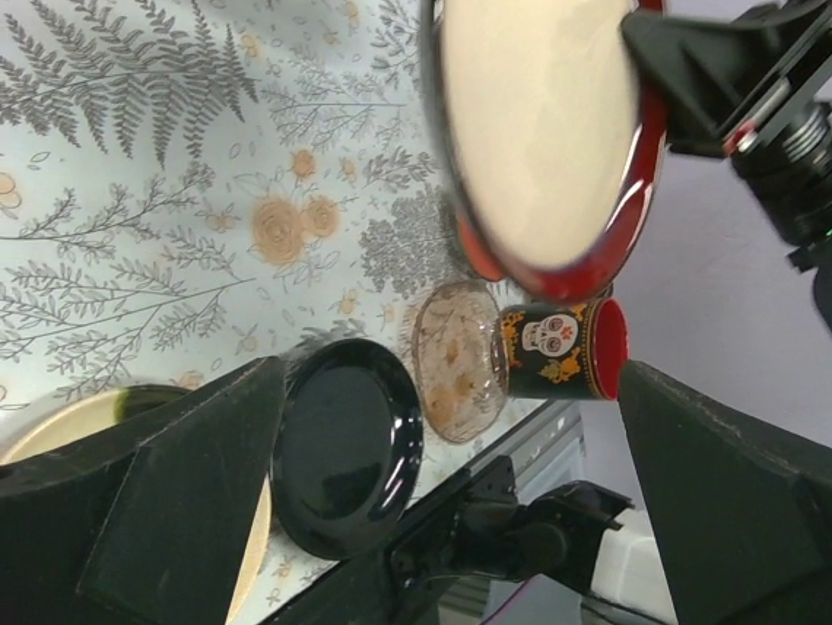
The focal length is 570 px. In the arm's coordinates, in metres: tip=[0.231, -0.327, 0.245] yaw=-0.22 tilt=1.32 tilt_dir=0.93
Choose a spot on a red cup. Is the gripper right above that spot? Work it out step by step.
Red cup: at (562, 348)
Going straight down, the gripper lands at: (52, 393)
Offset right in the image ≈ 0.388 m
Offset up in the image ≈ 0.061 m
Image right, in the arm's axes = (cos(yaw), sin(yaw)) = (cos(-0.22), sin(-0.22)) = (0.976, -0.218)
Image up, in the arm's axes = (-sin(yaw), cos(yaw)) = (0.218, 0.976)
Move = offset right × image right + offset up × image up = 0.388 × (0.976, -0.218) + 0.061 × (0.218, 0.976) = (0.392, -0.025) m
Goal = tip + move = (0.231, -0.327) + (0.392, -0.025) = (0.623, -0.352) m
Length of the move = √(0.392² + (-0.025)²) = 0.393 m
Lined up (within 0.02 m)? 0.393 ≥ 0.02, so no
